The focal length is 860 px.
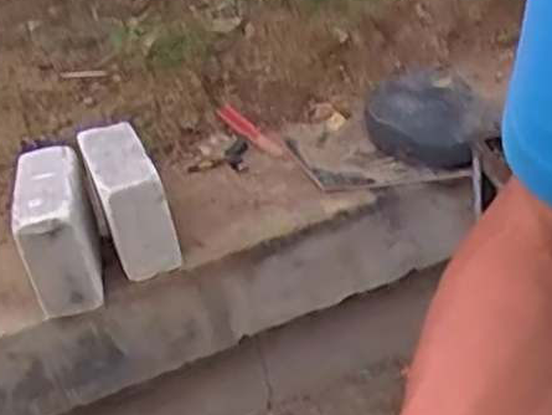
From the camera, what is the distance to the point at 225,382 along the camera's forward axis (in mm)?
1778

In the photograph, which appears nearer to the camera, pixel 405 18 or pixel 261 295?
pixel 261 295

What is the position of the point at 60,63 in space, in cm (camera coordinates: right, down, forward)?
(-49.5, -33.0, 201.2)

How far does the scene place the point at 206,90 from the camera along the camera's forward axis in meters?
1.867

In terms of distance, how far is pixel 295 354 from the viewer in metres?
1.856

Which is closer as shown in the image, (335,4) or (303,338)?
(303,338)

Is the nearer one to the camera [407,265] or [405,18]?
[407,265]

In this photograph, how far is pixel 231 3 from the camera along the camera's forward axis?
2125 mm

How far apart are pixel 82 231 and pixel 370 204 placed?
0.538m

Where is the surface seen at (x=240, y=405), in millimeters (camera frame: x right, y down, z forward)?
(-74, 413, 1813)

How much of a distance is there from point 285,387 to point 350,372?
157mm

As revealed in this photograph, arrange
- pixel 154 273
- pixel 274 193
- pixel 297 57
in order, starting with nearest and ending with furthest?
pixel 154 273 → pixel 274 193 → pixel 297 57

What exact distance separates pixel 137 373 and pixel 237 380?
0.873 ft

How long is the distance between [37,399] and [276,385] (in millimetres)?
526

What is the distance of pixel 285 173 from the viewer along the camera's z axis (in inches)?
69.70

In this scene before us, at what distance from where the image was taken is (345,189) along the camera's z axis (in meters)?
1.654

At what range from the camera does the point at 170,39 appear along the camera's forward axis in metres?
2.033

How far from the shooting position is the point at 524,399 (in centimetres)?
40.2

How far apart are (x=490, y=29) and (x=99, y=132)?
95.2 centimetres

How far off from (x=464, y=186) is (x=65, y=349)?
83.2 centimetres

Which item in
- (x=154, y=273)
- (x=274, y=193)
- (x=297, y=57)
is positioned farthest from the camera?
(x=297, y=57)

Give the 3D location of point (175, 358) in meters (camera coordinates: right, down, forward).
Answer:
(-0.187, 0.281, 1.627)

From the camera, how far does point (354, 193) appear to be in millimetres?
1630
